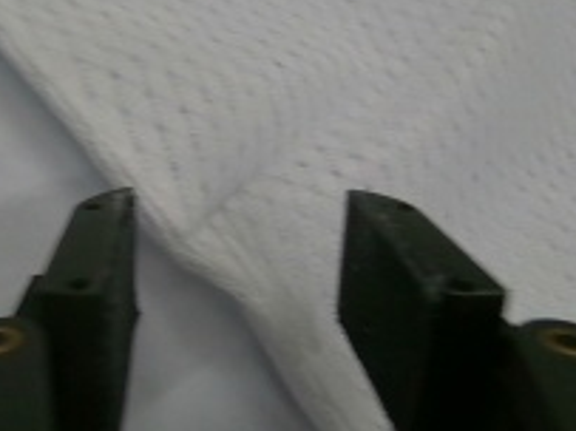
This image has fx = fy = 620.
(1) From the camera, how far is the spot at pixel (100, 353)?
A. 0.036 metres B. 0.070 metres
Solution: B
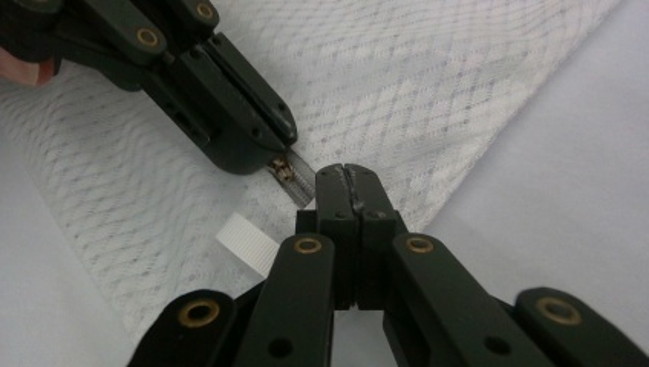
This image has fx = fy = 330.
(2) From the camera, how far is the spot at pixel (582, 155)?
A. 0.063 metres B. 0.185 metres C. 0.108 metres
Solution: C
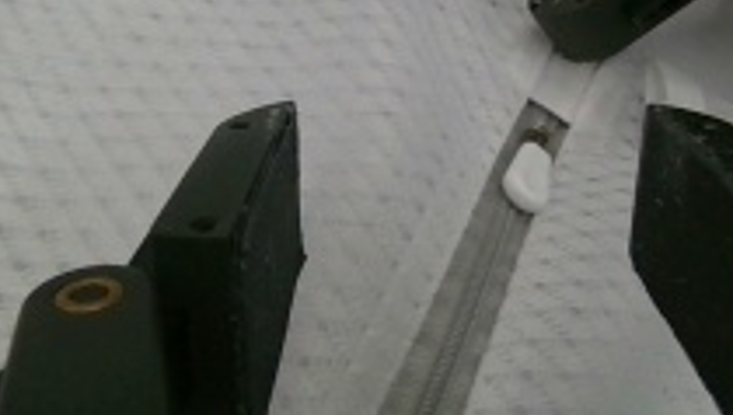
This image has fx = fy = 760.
(3) From the camera, how far is the spot at pixel (692, 33)?
A. 0.213 metres B. 0.368 metres
Solution: A
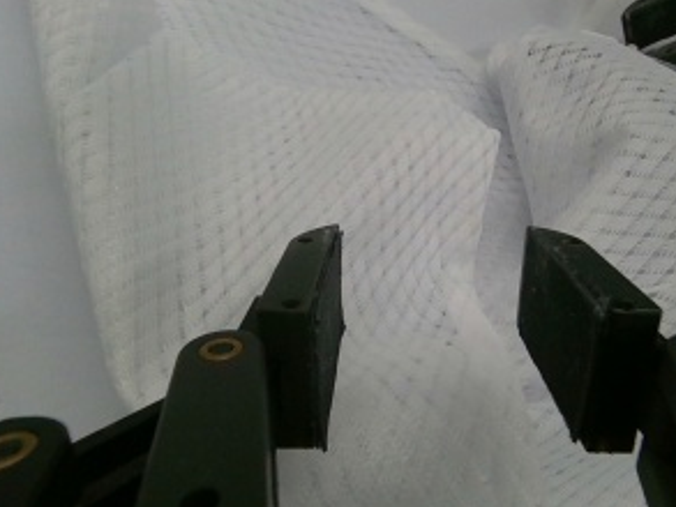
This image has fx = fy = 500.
(4) From the camera, how far is the spot at pixel (287, 42)?
A. 0.058 metres B. 0.108 metres C. 0.200 metres D. 0.031 metres
Solution: C
